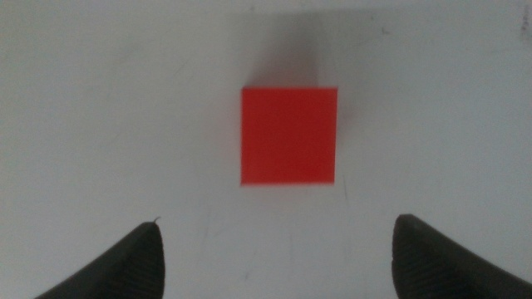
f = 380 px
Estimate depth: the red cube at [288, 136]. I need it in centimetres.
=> 19.1
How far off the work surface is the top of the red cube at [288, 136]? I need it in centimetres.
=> 4.5
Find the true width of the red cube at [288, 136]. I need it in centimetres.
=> 4.8
